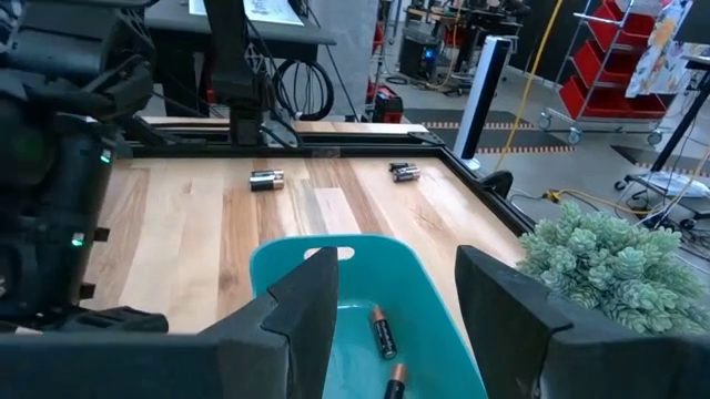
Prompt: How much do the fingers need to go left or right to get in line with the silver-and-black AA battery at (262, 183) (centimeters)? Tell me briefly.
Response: Looks like 15.3 centimeters to the left.

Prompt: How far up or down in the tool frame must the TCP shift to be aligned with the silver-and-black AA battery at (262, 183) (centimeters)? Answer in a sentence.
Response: It's 10.4 centimeters down in the gripper's frame.

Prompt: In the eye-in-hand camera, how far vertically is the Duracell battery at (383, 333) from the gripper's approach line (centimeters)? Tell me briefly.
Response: Roughly 17.3 centimeters down.

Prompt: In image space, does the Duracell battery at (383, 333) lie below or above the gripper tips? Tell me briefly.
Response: In the image, the Duracell battery at (383, 333) is below the gripper tips.

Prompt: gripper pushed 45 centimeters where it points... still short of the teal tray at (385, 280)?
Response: no

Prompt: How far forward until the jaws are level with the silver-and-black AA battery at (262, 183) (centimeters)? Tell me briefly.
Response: Roughly 40.5 centimeters ahead of the tips.

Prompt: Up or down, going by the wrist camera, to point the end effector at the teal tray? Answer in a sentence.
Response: Shift down, then it points at the teal tray.

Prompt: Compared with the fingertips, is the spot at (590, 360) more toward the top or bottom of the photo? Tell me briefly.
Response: The spot at (590, 360) is nearer the bottom of the photo than the fingertips.

